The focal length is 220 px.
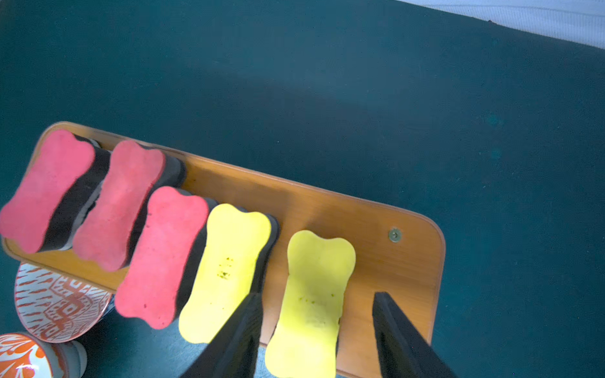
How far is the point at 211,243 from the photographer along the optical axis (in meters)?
0.125

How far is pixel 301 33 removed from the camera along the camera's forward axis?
0.335m

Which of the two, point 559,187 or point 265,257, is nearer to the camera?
point 265,257

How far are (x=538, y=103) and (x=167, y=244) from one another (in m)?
0.449

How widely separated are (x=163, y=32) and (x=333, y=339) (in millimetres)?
466

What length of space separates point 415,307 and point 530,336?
0.240 m

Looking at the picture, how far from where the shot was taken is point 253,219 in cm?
12.5

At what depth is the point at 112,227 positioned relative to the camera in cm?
13.4

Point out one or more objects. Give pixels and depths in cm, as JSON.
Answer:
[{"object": "end yellow eraser", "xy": [313, 274], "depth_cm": 11.6}, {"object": "shelf", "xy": [381, 224], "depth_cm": 13.9}]

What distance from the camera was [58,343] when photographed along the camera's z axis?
24.7cm

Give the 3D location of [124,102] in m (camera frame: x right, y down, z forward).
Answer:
(-0.277, -0.127, 0.345)

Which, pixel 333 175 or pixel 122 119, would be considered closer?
pixel 333 175

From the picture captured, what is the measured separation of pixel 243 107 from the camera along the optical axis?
1.062 ft

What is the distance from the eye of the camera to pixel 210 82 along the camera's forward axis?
33.6 centimetres

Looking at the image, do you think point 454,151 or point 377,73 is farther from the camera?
point 377,73

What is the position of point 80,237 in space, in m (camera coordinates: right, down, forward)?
(-0.134, 0.027, 0.135)

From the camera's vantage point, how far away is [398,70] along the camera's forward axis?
1.017ft

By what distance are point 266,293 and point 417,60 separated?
1.143 ft
